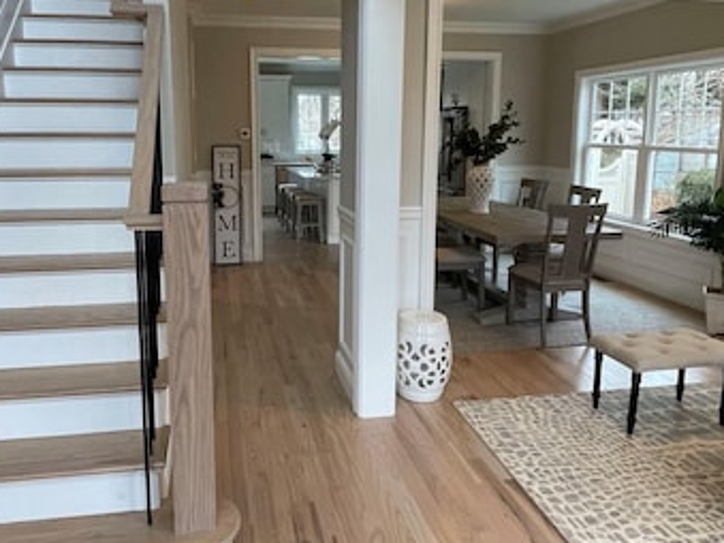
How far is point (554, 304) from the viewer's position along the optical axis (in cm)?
456

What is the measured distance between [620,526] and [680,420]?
1.06 m

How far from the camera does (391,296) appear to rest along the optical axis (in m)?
3.03

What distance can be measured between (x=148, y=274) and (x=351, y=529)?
3.89 ft

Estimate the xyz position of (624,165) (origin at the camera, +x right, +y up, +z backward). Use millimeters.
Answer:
(2537, 1066, -5942)

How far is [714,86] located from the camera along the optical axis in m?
4.96

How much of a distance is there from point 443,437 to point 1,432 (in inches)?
74.3

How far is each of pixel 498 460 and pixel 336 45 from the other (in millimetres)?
4776

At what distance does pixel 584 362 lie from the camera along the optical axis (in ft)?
12.8

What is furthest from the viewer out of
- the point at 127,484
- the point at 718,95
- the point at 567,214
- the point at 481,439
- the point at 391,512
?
the point at 718,95

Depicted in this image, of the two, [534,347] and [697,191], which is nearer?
[534,347]

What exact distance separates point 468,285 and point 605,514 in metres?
3.10

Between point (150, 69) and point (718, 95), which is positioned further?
point (718, 95)

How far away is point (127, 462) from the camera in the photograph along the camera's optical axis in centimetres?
196

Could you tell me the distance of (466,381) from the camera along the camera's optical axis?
356cm

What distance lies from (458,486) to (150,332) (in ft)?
4.61

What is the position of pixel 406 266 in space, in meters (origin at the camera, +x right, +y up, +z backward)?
(0.24, 0.05, -3.43)

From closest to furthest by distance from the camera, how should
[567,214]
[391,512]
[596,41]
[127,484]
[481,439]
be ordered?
[127,484] → [391,512] → [481,439] → [567,214] → [596,41]

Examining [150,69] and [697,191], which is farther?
[697,191]

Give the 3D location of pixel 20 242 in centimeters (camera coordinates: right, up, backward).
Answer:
(-154, 14, -253)

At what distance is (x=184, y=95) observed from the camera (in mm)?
3609

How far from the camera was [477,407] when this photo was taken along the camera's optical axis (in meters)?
3.23

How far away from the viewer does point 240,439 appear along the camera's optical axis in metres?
2.83
